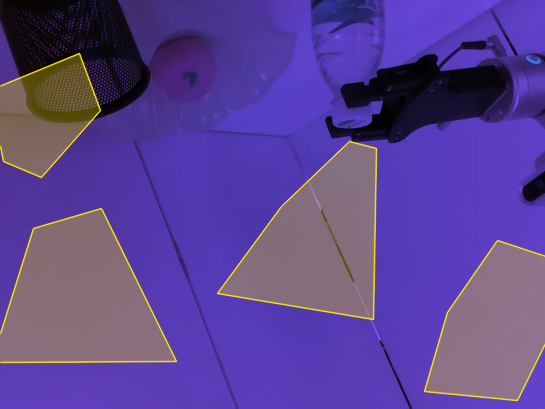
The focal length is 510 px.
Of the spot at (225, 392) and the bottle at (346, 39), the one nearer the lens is the bottle at (346, 39).
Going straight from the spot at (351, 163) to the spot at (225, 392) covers 19.4 inches.
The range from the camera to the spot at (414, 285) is 35.0 inches.
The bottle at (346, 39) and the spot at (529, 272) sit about 22.2 inches from each other.
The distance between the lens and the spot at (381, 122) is 17.8 inches.
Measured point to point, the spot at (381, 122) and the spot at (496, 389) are 23.0 inches apart.
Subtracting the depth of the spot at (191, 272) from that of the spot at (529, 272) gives 6.1 inches.
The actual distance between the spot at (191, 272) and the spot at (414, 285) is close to 16.9 inches.
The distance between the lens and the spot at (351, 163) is 37.1 inches.
